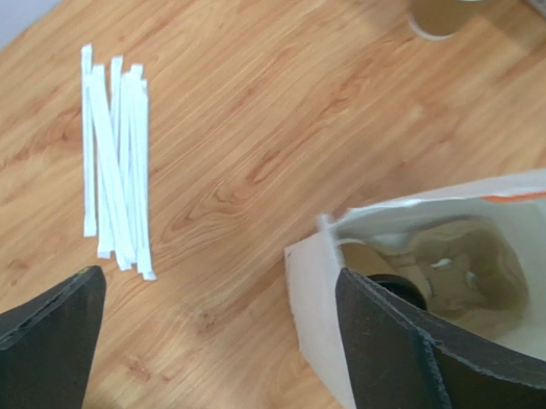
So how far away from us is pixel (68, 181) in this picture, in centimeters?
50.4 cm
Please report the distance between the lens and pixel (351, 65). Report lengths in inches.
21.8 in
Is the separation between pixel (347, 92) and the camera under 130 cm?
Yes
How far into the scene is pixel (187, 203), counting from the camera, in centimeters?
50.5 cm
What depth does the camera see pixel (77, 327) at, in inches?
4.5 in
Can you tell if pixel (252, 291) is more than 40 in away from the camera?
No
